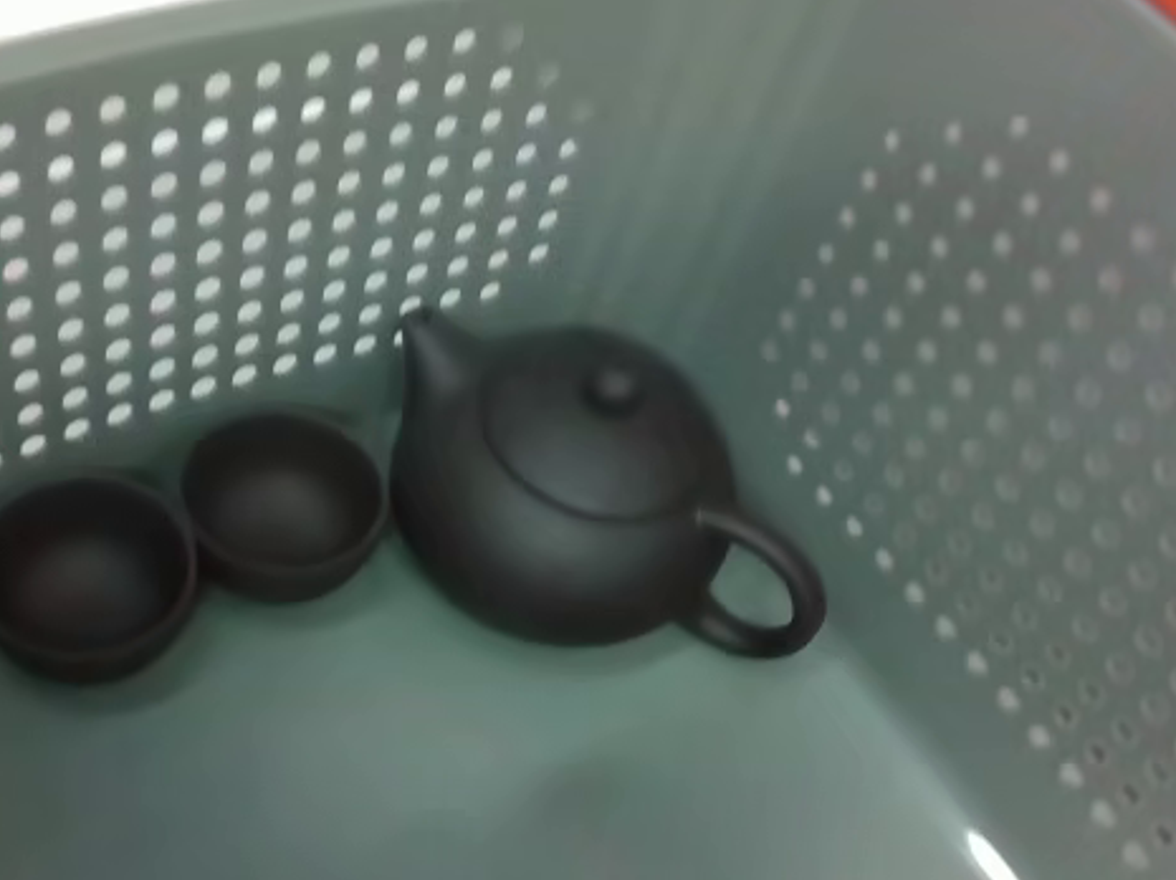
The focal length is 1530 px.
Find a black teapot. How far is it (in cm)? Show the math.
Location: (562, 474)
Endpoints: (601, 641), (624, 336)
Apparent span = sqrt((624 - 601)**2 + (641 - 336)**2) = 306 px
Actual span ~ 7.0 cm
Distance from the camera = focal length * actual span / apparent span = 1530 * 7.0 / 306 = 35.0 cm
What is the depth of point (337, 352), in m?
0.348
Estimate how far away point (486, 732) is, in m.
0.344
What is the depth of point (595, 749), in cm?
34.6
